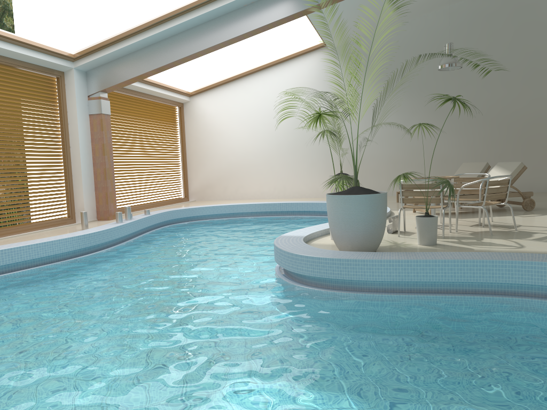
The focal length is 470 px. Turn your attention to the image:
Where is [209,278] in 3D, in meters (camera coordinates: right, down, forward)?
(-0.73, 0.83, 5.34)

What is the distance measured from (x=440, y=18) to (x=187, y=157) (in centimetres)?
813

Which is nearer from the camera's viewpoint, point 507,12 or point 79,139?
point 79,139

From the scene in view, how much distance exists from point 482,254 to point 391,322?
4.34 ft

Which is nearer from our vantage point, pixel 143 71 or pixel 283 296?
pixel 283 296

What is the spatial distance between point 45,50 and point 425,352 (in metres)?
8.25

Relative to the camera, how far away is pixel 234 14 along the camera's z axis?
28.7 ft

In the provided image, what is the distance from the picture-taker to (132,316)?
4.08 m

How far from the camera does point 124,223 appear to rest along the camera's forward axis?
331 inches

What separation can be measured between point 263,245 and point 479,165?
5661mm

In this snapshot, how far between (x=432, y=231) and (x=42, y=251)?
510 cm

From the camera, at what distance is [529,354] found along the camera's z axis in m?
2.94

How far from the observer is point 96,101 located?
9632 millimetres

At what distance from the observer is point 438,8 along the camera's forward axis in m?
12.2

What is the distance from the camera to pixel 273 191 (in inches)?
552

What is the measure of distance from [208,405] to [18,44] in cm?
766

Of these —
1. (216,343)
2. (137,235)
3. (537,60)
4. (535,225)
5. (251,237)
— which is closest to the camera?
(216,343)

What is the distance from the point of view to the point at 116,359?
10.4 ft

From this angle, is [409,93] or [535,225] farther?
[409,93]

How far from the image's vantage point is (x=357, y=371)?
9.21 ft

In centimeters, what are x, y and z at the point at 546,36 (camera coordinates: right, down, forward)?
(681, -422, 1183)

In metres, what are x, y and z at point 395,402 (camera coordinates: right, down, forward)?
(0.62, 1.01, 2.43)

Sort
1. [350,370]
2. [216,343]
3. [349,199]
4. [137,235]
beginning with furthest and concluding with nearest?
[137,235], [349,199], [216,343], [350,370]
